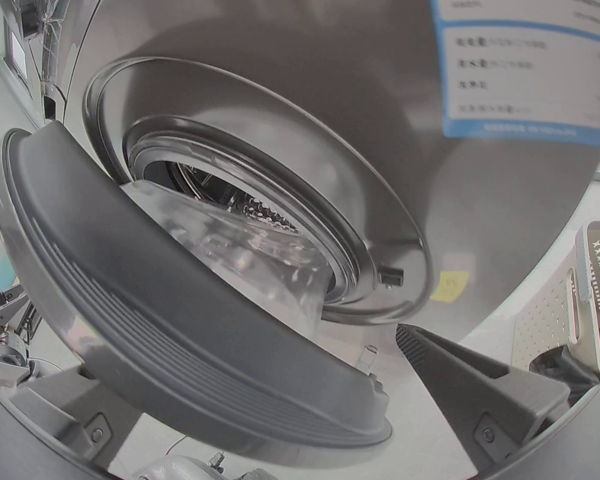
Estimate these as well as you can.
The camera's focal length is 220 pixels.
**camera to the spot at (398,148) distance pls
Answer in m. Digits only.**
0.076

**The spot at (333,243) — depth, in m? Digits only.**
0.165

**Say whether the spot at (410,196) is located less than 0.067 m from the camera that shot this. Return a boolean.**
False

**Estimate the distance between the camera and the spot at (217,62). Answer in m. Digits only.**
0.070

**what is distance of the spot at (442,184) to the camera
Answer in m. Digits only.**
0.081

